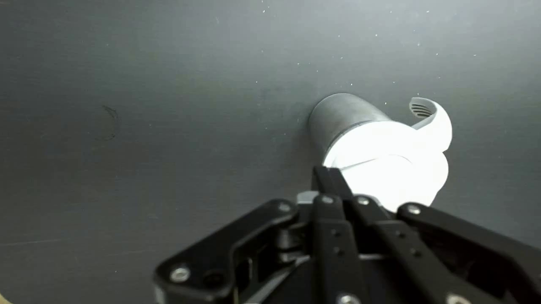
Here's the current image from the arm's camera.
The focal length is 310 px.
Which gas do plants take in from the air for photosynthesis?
Plants take in carbon dioxide for photosynthesis.
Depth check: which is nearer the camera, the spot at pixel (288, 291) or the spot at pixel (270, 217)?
the spot at pixel (288, 291)
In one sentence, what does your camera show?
It shows my black gripper next to a grey and white bottle-like object on a dark grey surface.
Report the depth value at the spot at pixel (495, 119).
44.6 centimeters
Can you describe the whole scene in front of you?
My black gripper reaches in from the bottom of the view over a plain dark grey surface. Just beyond it is a grey, bottle-like object with a bright white top and a curved white piece sticking out. The rest of the surface is mostly bare, with some faint marks and small specks.
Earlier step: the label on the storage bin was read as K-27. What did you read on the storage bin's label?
The storage bin's label read K-27.
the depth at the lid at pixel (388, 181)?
22.5 centimeters
